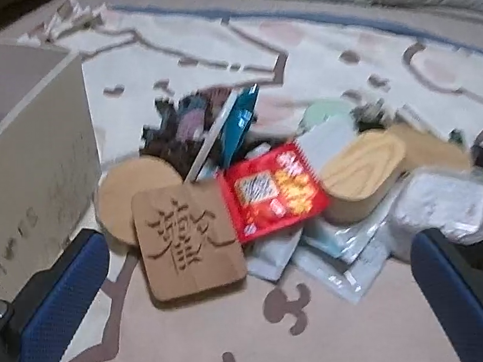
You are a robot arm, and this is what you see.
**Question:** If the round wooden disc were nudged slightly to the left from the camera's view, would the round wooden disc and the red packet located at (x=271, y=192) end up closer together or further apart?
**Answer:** Further apart.

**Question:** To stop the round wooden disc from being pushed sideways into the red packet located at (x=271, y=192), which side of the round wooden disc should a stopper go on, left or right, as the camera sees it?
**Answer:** Right.

